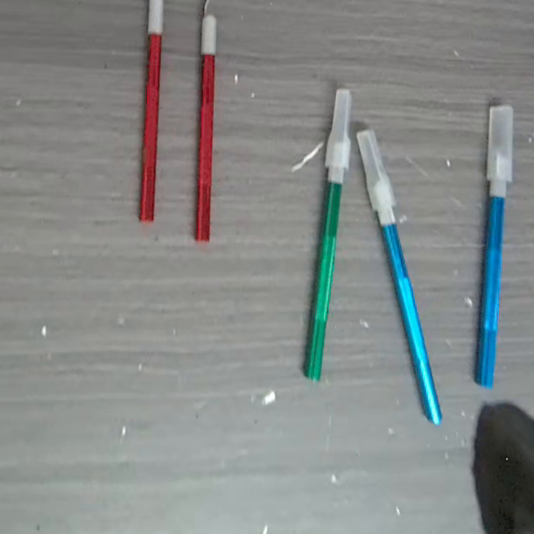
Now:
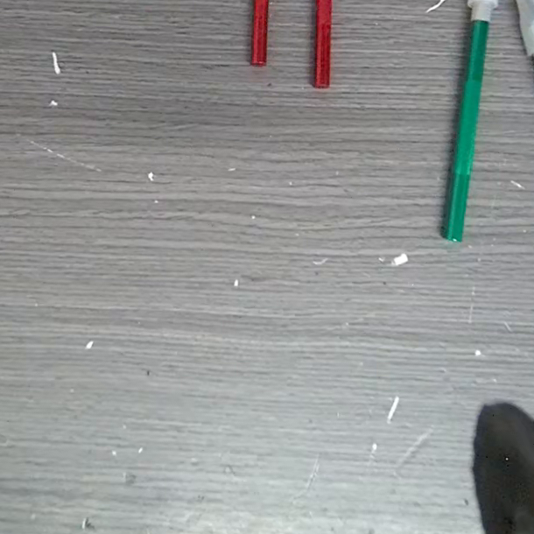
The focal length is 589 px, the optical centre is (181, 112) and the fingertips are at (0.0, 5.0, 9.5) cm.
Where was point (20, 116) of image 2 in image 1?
out of view
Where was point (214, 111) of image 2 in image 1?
[104, 265]
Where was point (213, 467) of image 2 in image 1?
out of view
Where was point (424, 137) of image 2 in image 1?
[289, 284]
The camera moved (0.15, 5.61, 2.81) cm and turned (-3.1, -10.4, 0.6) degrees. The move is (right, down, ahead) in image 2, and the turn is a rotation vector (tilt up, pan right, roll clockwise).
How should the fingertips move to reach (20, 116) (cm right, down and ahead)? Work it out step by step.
Match in image 1: out of view, so can't triangulate
Estimated depth ~ 27.3 cm
Right of the camera = (x - centre x) * depth / focal length = (20 - 181) * 27.3 / 589 = -7.5 cm
Down from the camera = (y - centre y) * depth / focal length = (116 - 112) * 27.3 / 589 = 0.2 cm
Offset = (right, down, depth) - fingertips = (-7.5, 0.2, 27.3) - (0.0, 5.0, 9.5) = (-7.5, -4.8, 17.8) cm
Would closing now pinch that exact spot? no
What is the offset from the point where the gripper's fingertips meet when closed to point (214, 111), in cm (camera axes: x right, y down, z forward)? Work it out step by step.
Match in image 1: (104, 265)
Lens distortion: small, but non-square pixels can throw off triangulation
Estimated depth ~ 27.1 cm
Right of the camera = (x - centre x) * depth / focal length = (214 - 181) * 27.1 / 589 = 1.5 cm
Down from the camera = (y - centre y) * depth / focal length = (111 - 112) * 27.1 / 589 = 0.0 cm
Offset = (right, down, depth) - fingertips = (1.5, 0.0, 27.1) - (0.0, 5.0, 9.5) = (1.5, -5.0, 17.6) cm
Would closing now pinch that exact spot? no
